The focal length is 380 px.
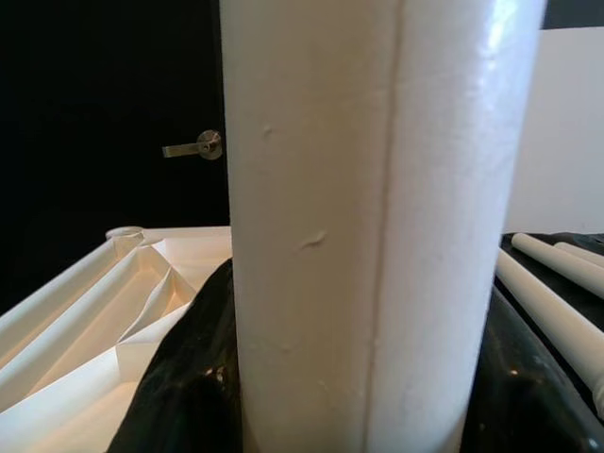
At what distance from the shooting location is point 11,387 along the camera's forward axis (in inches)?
9.80

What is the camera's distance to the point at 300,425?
0.057m

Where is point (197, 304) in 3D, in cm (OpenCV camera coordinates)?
(-1.9, 1.5, 7.0)

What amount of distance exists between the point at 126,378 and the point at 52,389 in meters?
0.046

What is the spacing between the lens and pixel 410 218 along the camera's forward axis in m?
0.056

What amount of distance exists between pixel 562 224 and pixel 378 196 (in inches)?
32.22

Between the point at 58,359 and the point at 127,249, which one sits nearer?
the point at 58,359

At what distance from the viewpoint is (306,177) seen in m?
0.056

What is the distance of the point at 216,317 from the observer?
0.216 feet

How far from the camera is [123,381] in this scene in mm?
254

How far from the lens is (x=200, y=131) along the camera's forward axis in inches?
32.08

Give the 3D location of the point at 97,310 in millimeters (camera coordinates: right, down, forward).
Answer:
(-197, 86, 361)

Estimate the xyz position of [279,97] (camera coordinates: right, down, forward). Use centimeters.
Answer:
(-0.3, -1.8, 5.5)

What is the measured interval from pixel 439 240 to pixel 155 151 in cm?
86.3

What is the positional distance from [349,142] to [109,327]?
34.6cm

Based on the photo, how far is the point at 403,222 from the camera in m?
0.056

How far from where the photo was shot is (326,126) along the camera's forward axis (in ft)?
0.177

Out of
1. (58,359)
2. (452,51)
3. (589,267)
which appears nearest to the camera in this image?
(452,51)

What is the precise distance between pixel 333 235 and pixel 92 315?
14.42 inches

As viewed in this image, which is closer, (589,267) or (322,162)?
(322,162)

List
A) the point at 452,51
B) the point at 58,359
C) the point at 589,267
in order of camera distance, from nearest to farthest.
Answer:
1. the point at 452,51
2. the point at 58,359
3. the point at 589,267

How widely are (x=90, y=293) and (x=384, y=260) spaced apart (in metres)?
0.405
